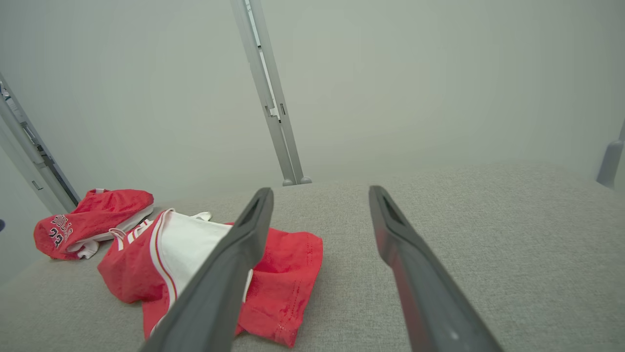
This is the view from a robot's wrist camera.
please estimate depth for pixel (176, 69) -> Looks like 29.7 in.
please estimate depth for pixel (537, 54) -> Looks like 23.3 in.
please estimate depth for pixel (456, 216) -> Looks like 12.7 in.
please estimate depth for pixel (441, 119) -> Looks like 27.6 in.
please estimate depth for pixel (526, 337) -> Looks like 7.3 in.
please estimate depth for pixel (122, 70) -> Looks like 30.7 in.
